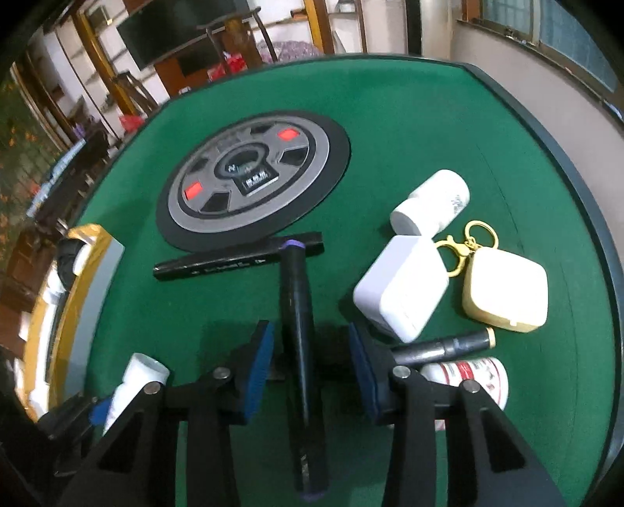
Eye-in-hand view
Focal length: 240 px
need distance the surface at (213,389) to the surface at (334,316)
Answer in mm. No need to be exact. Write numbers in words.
ninety-one millimetres
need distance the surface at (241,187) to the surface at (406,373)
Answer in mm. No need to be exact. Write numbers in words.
two hundred seven millimetres
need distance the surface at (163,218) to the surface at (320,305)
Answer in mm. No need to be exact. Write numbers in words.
one hundred ninety-seven millimetres
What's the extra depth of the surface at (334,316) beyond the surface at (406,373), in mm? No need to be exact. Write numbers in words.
seventy millimetres
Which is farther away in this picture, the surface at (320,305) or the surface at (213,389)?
the surface at (320,305)
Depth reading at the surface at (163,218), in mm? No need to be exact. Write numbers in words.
two hundred twenty-four millimetres
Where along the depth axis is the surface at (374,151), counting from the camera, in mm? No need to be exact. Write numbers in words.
two hundred ten millimetres
